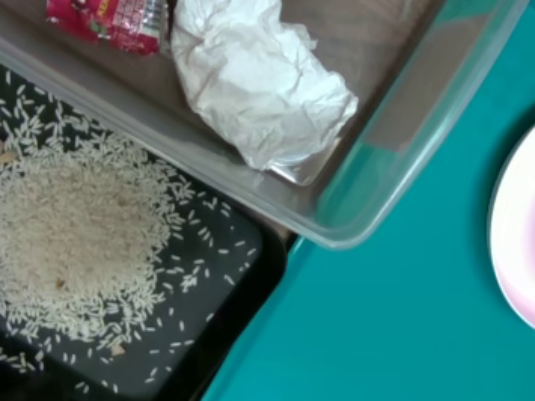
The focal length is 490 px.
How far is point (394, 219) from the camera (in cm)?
33.5
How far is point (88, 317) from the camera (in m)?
0.312
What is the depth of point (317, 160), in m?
0.304
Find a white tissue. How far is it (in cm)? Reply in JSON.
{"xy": [278, 104], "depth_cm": 25.8}
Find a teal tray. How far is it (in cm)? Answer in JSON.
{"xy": [388, 370], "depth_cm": 36.2}
